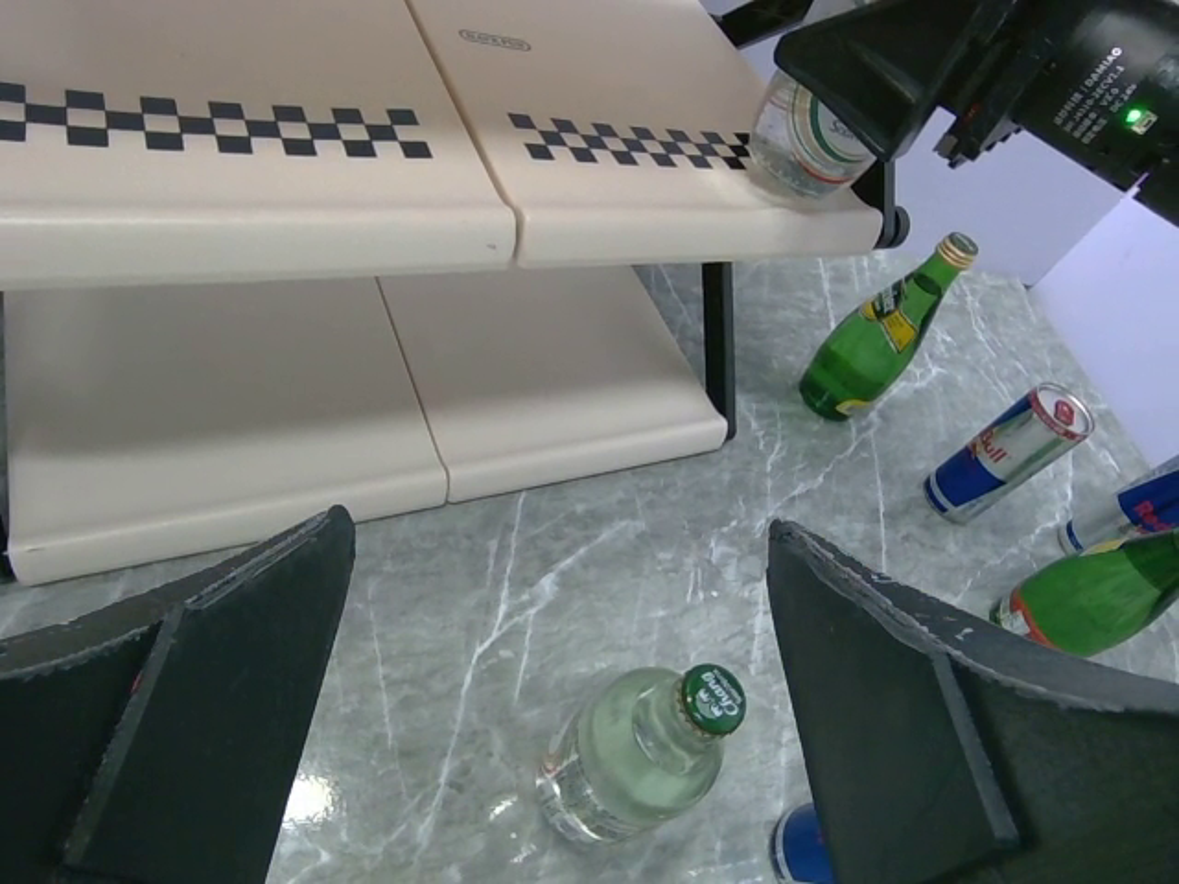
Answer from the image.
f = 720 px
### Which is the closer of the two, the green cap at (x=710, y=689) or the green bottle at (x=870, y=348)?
the green cap

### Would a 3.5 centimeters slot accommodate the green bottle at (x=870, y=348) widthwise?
no

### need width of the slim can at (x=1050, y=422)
approx. 5.0 centimeters

